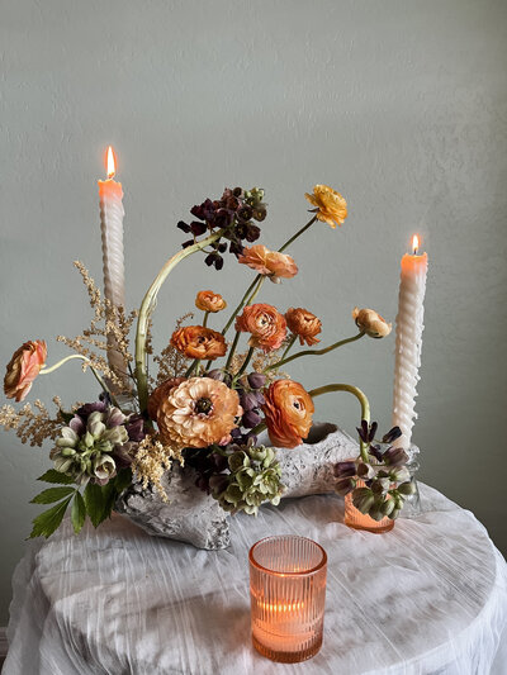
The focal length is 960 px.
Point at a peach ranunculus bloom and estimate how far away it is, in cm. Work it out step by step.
Pixel: (198, 413)
Edge pixels: (159, 428), (238, 398)
Size in the image = √((238 - 159)² + (428 - 398)²) = 85 px
True size ≈ 7.1 cm
Depth = focal length · true size / size in the image = 960 · 7.1 / 85 = 80.2 cm
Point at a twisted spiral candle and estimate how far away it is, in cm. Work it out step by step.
Pixel: (112, 251)
Edge pixels: (109, 147), (119, 375)
Size in the image = √((119 - 109)² + (375 - 147)²) = 228 px
True size ≈ 21.6 cm
Depth = focal length · true size / size in the image = 960 · 21.6 / 228 = 90.9 cm
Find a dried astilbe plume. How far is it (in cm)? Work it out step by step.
Pixel: (103, 332)
Edge pixels: (81, 262), (115, 386)
Size in the image = √((115 - 81)² + (386 - 262)²) = 129 px
True size ≈ 11.9 cm
Depth = focal length · true size / size in the image = 960 · 11.9 / 129 = 88.6 cm
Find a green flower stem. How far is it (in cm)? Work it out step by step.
Pixel: (150, 309)
Edge pixels: (141, 410), (219, 229)
Size in the image = √((219 - 141)² + (410 - 229)²) = 197 px
True size ≈ 18.0 cm
Depth = focal length · true size / size in the image = 960 · 18.0 / 197 = 87.7 cm
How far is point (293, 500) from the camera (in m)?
0.990
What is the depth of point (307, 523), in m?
0.947
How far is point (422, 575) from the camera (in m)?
0.853
